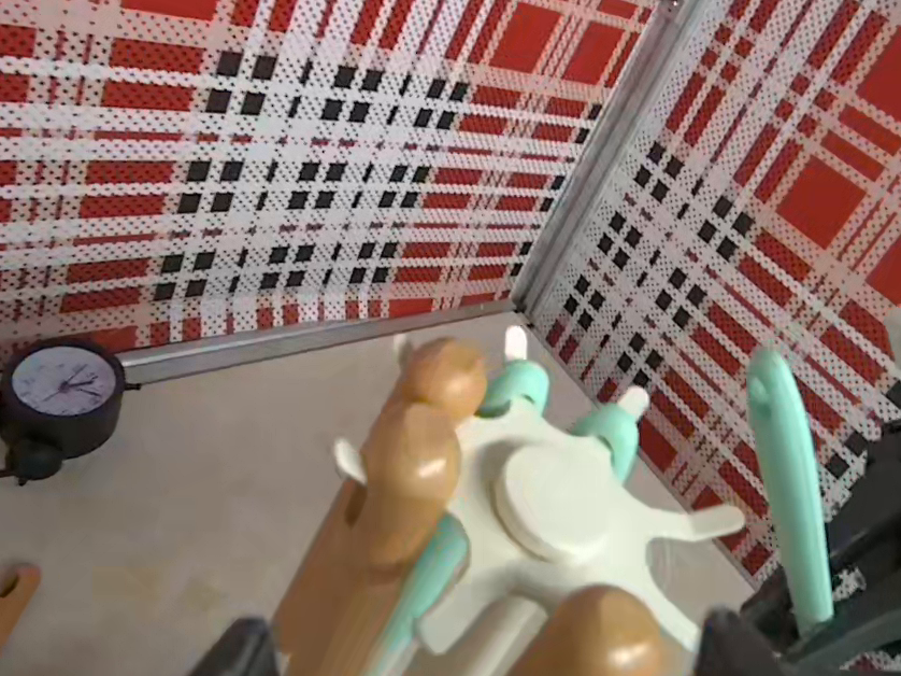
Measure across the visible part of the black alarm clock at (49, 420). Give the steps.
True span ≈ 8.2 cm
Endpoints: (5, 372), (80, 455)
Span in pixels = sqrt((80 - 5)^2 + (455 - 372)^2) = 112 px
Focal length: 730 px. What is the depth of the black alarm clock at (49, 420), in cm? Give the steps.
Distance = focal length * true span / span in pixels = 730 * 8.2 / 112 = 53.4 cm
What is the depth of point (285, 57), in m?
0.608
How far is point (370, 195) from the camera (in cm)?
78.0
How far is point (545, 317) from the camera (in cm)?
105.0
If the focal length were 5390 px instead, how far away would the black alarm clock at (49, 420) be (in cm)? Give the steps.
Distance = focal length * true span / span in pixels = 5390 * 8.2 / 112 = 394.6 cm
